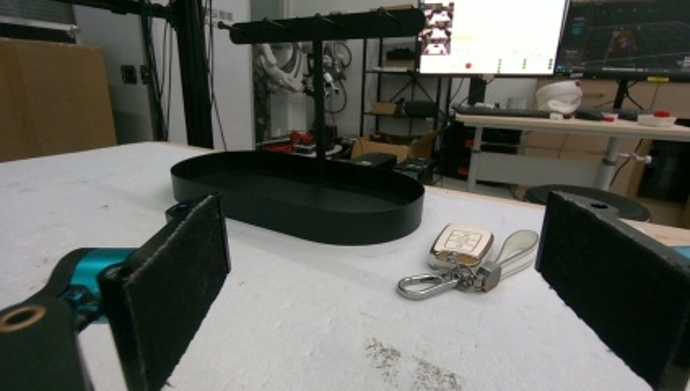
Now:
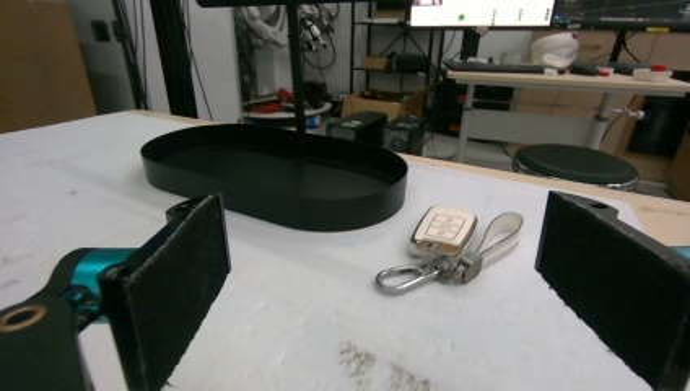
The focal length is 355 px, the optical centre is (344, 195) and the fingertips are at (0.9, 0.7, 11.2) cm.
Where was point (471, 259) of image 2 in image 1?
[490, 268]
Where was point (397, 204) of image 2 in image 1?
[415, 223]
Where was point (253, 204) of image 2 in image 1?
[276, 219]
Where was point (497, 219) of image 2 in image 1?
[512, 235]
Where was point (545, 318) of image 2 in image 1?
[566, 324]
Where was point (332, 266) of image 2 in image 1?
[355, 274]
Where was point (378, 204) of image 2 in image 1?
[396, 220]
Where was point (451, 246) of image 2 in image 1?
[470, 257]
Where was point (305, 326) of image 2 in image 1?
[331, 324]
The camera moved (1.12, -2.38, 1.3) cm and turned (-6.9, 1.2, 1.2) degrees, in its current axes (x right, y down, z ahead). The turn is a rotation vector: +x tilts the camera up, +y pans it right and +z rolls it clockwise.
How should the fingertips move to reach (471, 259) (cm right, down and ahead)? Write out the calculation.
Match in image 1: (490, 268)
Lens distortion: small
Corrected for the turn = (490, 268) rotated by (6.9, -1.2, -1.2) degrees = (480, 221)
Disparity in y = 221 - 259 = -38 px
Pixels from centre = 221 - 195 = 26 px
Depth = (focal length × move down - pixels from centre × move ahead) / disparity = (355 × (-2.38) - 26 × 1.3) / (-38) = (-844.9 - 33.8) / (-38) = -878.7 / (-38) = 23.1 cm
Right of the camera = (x - centre x) × depth / focal length = (471 - 344) × 23.1 / 355 = 8.3 cm
Down from the camera = (y - centre y) × depth / focal length = (259 - 195) × 23.1 / 355 = 4.2 cm
Offset = (right, down, depth) - fingertips = (8.3, 4.2, 23.1) - (0.9, 0.7, 11.2) = (7.4, 3.5, 11.9) cm
Between the fingers? no
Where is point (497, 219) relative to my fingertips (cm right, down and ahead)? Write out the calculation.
Match in image 1: (512, 235)
Lens distortion: small
Corrected for the turn = (512, 235) rotated by (6.9, -1.2, -1.2) degrees = (502, 189)
Disparity in y = 189 - 219 = -30 px
Pixels from centre = 189 - 195 = -6 px
Depth = (focal length × move down - pixels from centre × move ahead) / disparity = (355 × (-2.38) - (-6) × 1.3) / (-30) = (-844.9 - (-7.8)) / (-30) = -837.1 / (-30) = 27.9 cm
Right of the camera = (x - centre x) × depth / focal length = (497 - 344) × 27.9 / 355 = 12.0 cm
Down from the camera = (y - centre y) × depth / focal length = (219 - 195) × 27.9 / 355 = 1.9 cm
Offset = (right, down, depth) - fingertips = (12.0, 1.9, 27.9) - (0.9, 0.7, 11.2) = (11.1, 1.2, 16.7) cm
Between the fingers? no
